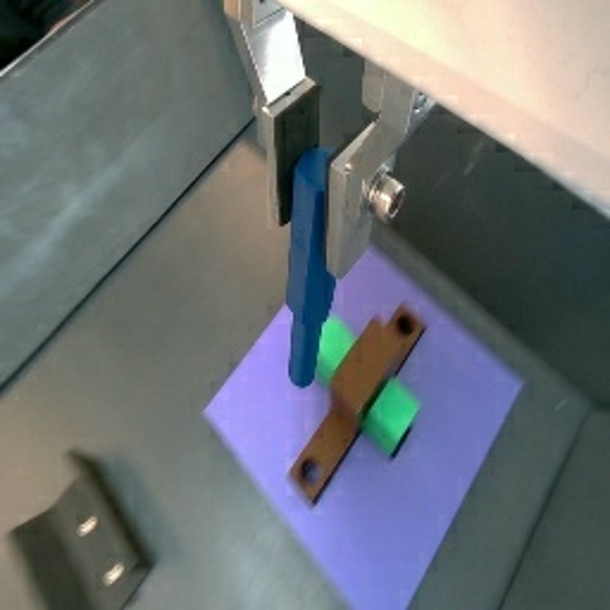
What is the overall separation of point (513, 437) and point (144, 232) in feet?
1.66

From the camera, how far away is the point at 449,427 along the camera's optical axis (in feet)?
1.18

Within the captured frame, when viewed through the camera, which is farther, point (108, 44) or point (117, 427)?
point (108, 44)

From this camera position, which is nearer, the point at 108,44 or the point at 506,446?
the point at 506,446

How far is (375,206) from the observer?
112mm

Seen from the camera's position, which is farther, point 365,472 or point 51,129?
point 51,129

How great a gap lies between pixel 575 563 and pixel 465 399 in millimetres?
137

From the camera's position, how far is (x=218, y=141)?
565 mm

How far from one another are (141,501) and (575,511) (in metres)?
0.44

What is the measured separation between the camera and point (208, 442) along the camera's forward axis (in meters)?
0.43

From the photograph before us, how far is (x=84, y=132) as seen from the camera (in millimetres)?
484

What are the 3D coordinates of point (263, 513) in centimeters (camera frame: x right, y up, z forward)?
(-3.8, -16.8, 39.7)

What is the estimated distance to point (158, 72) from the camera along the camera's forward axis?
20.45 inches

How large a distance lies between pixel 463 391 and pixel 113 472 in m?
0.39

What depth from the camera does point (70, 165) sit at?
48.0cm

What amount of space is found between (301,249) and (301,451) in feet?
0.82

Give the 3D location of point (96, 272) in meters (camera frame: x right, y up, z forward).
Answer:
(-0.274, 0.032, 0.502)

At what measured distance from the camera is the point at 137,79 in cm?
50.8

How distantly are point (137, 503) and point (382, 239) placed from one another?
0.38 metres

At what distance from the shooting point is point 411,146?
16.76 inches

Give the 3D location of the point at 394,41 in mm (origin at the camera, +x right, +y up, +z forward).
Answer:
(18, 37, 70)

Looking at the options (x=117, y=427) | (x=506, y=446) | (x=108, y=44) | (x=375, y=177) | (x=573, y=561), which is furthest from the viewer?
(x=108, y=44)

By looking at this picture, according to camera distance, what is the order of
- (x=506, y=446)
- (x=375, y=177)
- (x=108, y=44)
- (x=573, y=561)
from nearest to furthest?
(x=375, y=177)
(x=573, y=561)
(x=506, y=446)
(x=108, y=44)
